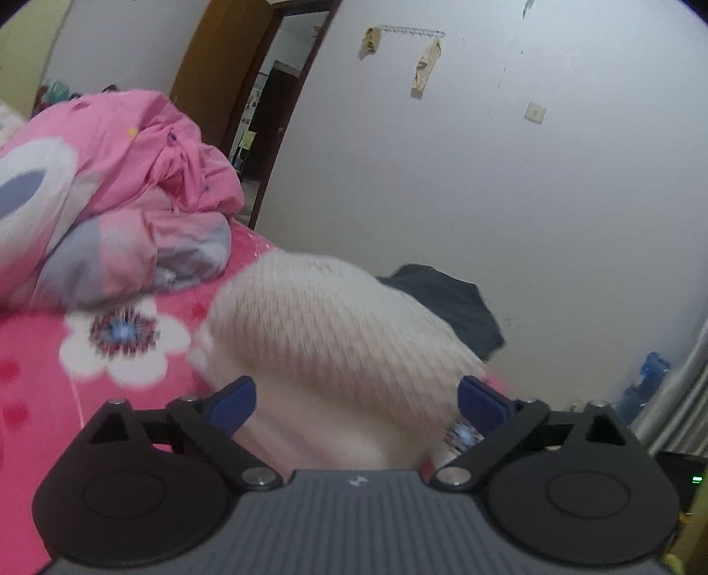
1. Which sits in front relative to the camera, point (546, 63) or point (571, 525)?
Point (571, 525) is the nearer one.
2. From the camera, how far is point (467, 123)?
Approximately 1.232 metres.
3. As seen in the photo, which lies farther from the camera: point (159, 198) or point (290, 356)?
Point (159, 198) is further.
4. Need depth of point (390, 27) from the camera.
Depth: 1.313 metres.
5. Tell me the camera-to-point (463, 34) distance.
About 1.130 metres.
